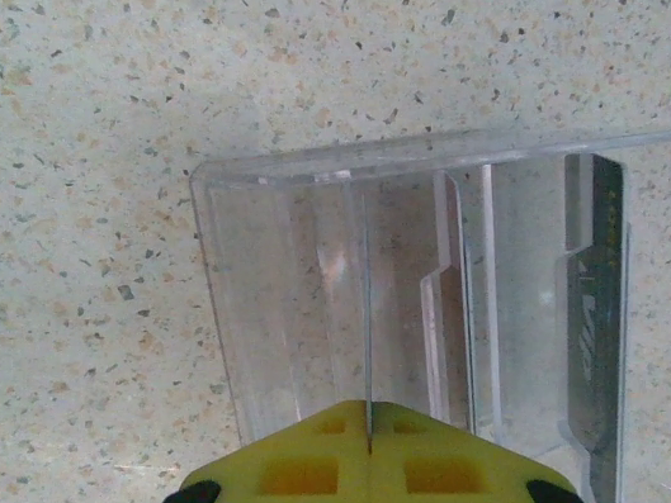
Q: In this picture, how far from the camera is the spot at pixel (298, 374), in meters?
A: 0.160 m
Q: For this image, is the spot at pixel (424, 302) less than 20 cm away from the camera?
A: yes
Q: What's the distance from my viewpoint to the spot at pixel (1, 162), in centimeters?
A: 12.7 cm
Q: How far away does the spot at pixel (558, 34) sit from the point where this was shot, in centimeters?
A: 15.7 cm
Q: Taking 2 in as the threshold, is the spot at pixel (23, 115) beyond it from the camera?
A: yes
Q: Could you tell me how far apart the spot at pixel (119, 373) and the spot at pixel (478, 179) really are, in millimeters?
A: 124 mm
